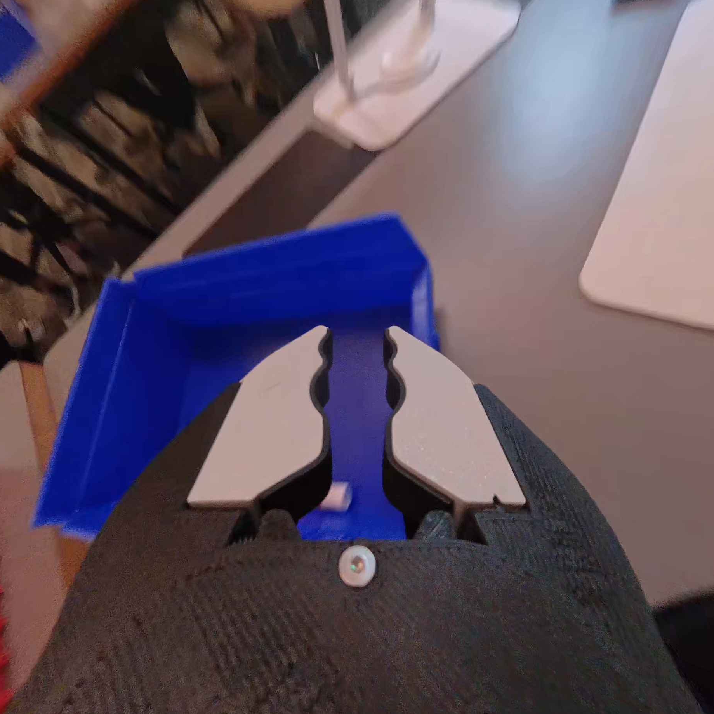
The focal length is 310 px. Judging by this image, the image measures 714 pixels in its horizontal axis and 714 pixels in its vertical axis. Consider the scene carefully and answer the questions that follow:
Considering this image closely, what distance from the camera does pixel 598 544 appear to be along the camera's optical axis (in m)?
0.06

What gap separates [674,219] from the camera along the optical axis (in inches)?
9.19

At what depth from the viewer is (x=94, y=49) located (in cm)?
102.1

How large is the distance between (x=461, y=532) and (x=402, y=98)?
0.46 m

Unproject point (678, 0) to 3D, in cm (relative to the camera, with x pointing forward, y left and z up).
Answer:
(28.5, -30.2, 33.5)

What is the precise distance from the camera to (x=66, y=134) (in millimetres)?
1334

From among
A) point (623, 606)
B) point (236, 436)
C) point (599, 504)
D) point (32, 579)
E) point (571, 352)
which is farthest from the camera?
point (32, 579)

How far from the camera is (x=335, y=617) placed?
45mm

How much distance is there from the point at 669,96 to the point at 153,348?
0.53 meters

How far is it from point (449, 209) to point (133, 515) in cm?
33.2

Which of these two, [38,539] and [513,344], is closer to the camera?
[513,344]

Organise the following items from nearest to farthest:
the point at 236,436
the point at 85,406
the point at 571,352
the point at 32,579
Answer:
the point at 236,436
the point at 571,352
the point at 85,406
the point at 32,579

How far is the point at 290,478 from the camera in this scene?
68mm

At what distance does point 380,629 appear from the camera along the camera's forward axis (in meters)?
0.04

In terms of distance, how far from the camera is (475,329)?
26.5cm

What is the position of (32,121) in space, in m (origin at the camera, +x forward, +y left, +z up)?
(2.912, 3.037, 2.210)

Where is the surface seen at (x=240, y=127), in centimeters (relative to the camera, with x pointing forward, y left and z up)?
(177.2, 66.4, 131.6)

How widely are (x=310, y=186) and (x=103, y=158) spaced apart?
164.1 centimetres

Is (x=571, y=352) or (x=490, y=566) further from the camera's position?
(x=571, y=352)

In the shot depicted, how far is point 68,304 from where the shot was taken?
1.87 meters

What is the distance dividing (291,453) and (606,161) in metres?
0.36

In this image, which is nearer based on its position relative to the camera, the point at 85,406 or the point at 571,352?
the point at 571,352

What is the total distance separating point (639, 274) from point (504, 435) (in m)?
0.25
